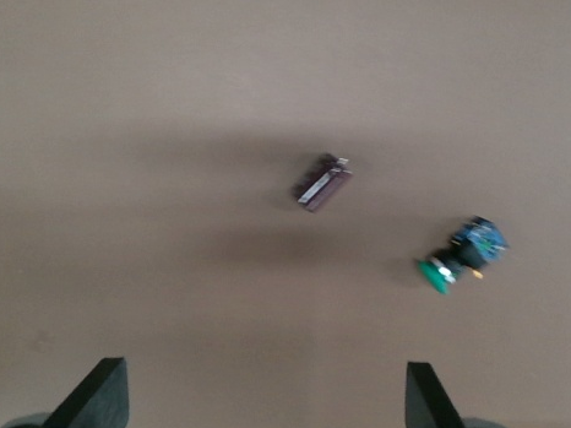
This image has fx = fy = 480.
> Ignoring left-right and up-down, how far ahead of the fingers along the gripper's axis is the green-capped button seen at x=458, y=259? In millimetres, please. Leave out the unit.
281
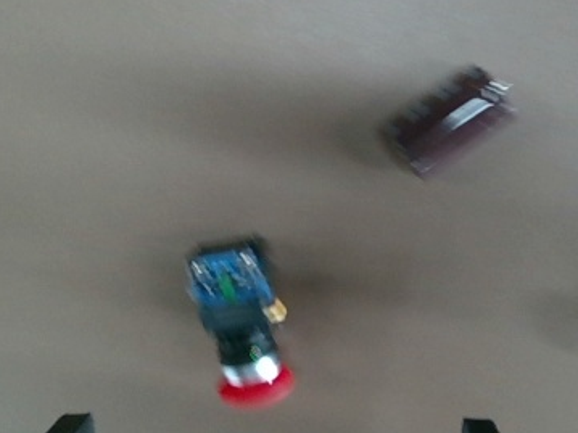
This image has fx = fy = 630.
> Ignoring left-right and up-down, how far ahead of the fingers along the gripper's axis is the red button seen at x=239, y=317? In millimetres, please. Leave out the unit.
133
